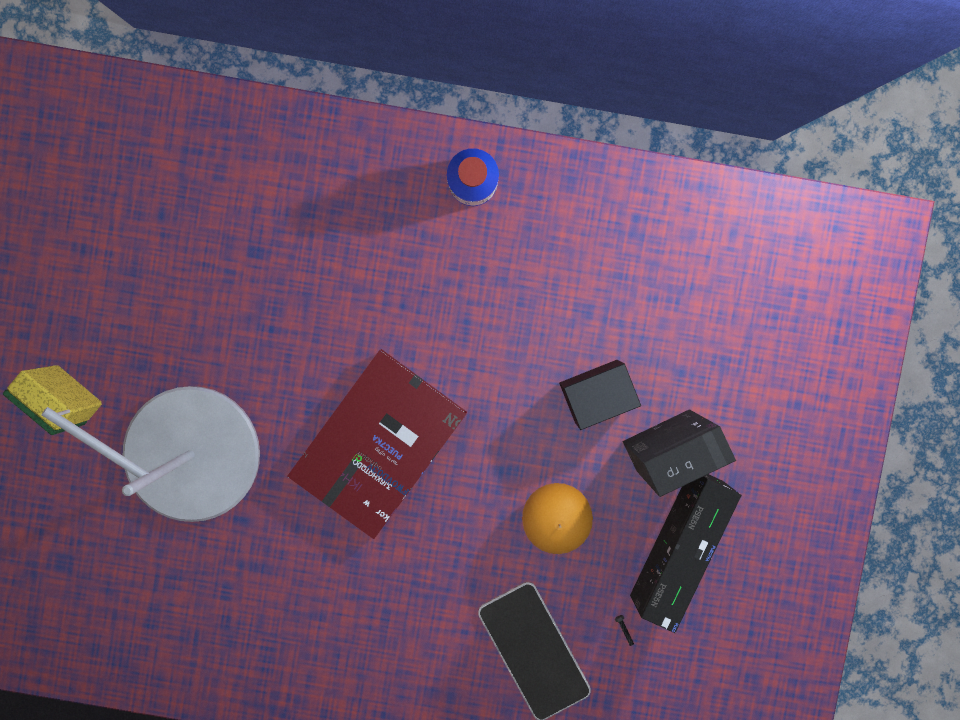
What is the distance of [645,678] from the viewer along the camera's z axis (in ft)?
4.54

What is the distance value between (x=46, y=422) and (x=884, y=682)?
1.76 m

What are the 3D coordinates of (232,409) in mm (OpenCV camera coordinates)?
(-280, 56, 1351)

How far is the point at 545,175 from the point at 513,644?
538 millimetres

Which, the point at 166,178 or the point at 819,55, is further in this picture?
the point at 819,55

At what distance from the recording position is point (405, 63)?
212.3cm

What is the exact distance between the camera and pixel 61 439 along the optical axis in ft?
4.48

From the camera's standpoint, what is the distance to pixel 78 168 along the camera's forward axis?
1.35 m

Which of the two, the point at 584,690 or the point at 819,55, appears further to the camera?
the point at 819,55

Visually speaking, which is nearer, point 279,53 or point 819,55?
point 819,55

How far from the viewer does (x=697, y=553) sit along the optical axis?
4.193ft

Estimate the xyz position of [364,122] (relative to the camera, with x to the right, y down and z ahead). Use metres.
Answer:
(-0.130, -0.268, 1.346)

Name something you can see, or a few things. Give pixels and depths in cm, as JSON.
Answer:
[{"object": "phone", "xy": [534, 651], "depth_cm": 137.4}]

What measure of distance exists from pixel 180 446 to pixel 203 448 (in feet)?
0.09

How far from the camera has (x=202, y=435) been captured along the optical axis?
1.35 meters

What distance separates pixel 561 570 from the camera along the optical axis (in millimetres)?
1377

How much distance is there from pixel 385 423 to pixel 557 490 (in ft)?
0.68

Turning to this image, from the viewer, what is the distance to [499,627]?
1372 millimetres
